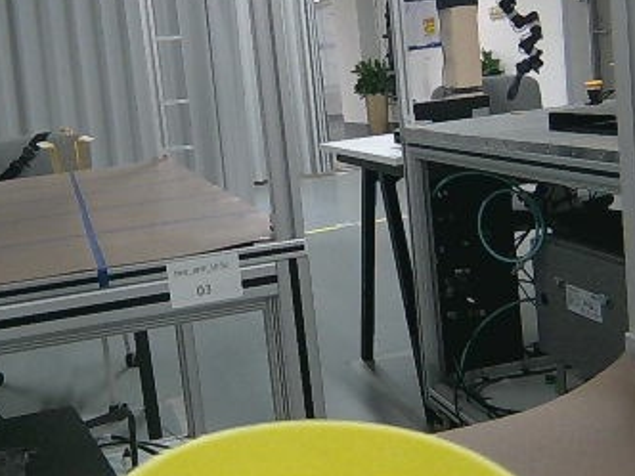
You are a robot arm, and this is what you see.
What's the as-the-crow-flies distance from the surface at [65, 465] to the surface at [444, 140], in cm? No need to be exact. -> Around 110 centimetres.
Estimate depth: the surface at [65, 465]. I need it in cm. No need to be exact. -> Depth: 159 centimetres.
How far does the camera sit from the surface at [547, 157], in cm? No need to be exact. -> The depth is 163 centimetres.
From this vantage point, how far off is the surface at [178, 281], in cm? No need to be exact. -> About 97 centimetres from the camera.
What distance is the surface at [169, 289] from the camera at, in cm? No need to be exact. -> That's 97 centimetres.
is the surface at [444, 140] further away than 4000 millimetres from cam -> No.
